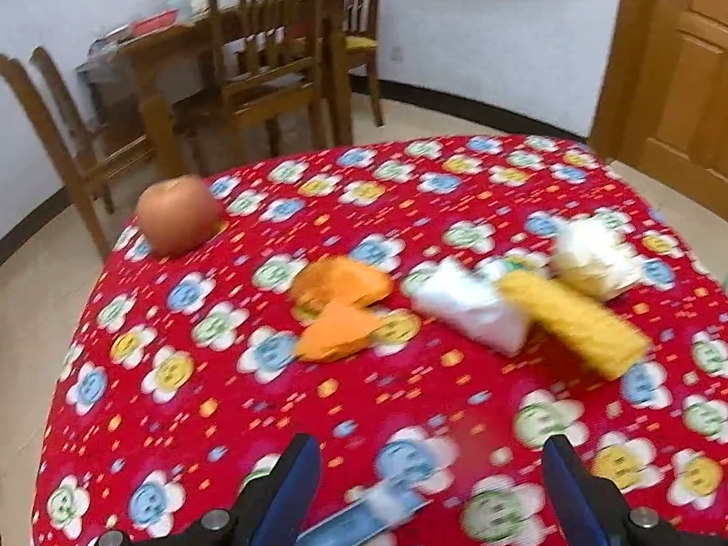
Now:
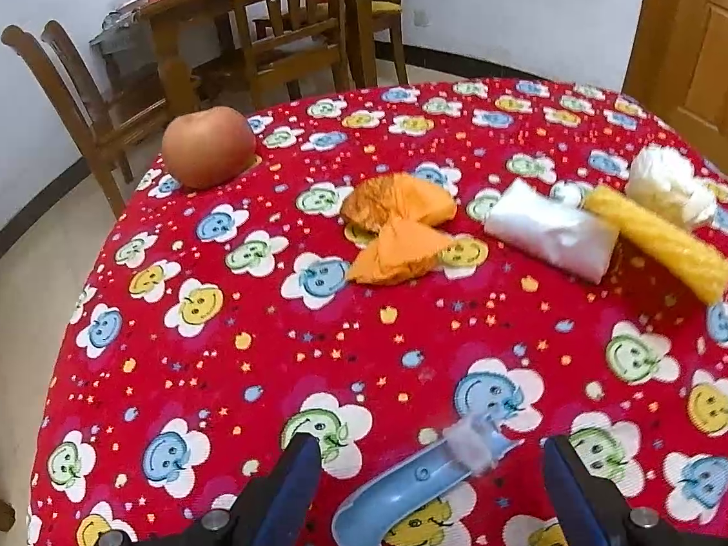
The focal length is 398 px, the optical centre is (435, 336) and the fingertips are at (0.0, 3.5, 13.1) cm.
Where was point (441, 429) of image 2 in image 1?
[364, 489]
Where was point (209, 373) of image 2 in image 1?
[181, 434]
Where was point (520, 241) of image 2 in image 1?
[445, 317]
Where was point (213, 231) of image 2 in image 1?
[182, 301]
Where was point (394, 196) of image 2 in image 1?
[333, 280]
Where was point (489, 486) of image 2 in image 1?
[403, 537]
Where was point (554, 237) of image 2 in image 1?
[474, 315]
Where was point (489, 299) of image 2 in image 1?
[413, 374]
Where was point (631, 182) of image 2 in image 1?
[554, 256]
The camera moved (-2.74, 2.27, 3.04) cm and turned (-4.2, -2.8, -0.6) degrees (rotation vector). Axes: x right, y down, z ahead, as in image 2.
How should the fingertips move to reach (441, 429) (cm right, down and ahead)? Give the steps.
Match in image 1: (364, 489)
Lens distortion: too large to triangulate
Depth by eye: about 15.5 cm
Right of the camera = (x - centre x) * depth / focal length = (441 - 435) * 15.5 / 398 = 0.2 cm
Down from the camera = (y - centre y) * depth / focal length = (429 - 336) * 15.5 / 398 = 3.6 cm
Offset = (right, down, depth) - fingertips = (0.2, 3.6, 15.5) - (0.0, 3.5, 13.1) = (0.2, 0.1, 2.4) cm
Would closing now pinch that exact spot? no
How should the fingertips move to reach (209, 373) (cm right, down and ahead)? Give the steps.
Match in image 1: (181, 434)
Lens distortion: too large to triangulate
Depth by eye: about 16.8 cm
Right of the camera: about -10.8 cm
Down from the camera: about 1.8 cm
Offset = (right, down, depth) - fingertips = (-10.8, 1.8, 16.8) - (0.0, 3.5, 13.1) = (-10.8, -1.7, 3.7) cm
Would closing now pinch that exact spot? no
